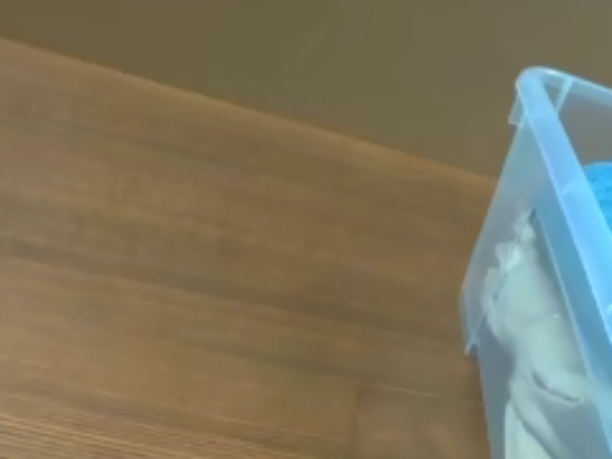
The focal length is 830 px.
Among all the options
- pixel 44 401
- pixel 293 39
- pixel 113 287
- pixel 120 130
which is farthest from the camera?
pixel 293 39

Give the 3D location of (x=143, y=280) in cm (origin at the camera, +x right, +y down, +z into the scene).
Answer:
(-7.7, 2.4, 40.3)

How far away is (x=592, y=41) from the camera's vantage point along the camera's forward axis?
564 mm

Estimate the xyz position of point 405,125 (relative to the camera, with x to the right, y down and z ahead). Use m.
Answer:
(0.074, -0.077, 0.605)

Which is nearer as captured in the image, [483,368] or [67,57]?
[483,368]

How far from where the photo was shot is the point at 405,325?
432mm

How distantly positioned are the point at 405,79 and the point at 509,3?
0.291 ft

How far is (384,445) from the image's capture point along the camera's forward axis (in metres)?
0.354

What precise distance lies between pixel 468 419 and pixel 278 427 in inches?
3.74

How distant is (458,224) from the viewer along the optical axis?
548mm

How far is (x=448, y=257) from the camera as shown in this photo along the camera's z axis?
1.664 feet

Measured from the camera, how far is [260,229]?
0.470m

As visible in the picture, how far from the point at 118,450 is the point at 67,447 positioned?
0.018 m

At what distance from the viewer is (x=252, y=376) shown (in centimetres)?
36.7

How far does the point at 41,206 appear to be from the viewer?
0.429m

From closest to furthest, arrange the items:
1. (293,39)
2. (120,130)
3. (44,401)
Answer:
(44,401) → (120,130) → (293,39)

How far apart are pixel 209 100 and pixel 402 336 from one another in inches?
9.97

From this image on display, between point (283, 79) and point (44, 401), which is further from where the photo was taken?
point (283, 79)

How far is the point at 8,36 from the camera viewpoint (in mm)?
581

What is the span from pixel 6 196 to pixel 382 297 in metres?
0.201

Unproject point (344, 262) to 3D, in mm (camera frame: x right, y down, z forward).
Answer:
(23, 19, 467)

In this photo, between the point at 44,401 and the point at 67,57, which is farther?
the point at 67,57

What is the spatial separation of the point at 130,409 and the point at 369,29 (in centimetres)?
33.4
